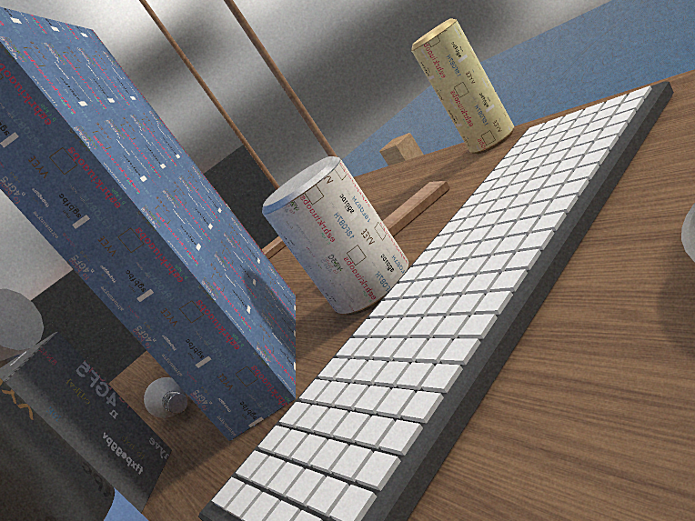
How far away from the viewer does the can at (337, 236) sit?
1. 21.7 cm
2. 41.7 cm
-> 2.
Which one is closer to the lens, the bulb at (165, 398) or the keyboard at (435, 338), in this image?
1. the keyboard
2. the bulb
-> 1.
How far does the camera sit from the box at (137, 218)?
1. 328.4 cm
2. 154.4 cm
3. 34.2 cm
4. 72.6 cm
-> 3.
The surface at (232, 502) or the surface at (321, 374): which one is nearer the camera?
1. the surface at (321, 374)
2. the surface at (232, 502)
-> 2.
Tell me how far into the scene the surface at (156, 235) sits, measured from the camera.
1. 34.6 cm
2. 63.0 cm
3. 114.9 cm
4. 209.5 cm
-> 1.
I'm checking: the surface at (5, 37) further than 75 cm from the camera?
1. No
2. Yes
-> 1.
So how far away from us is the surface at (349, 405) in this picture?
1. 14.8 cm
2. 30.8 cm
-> 2.
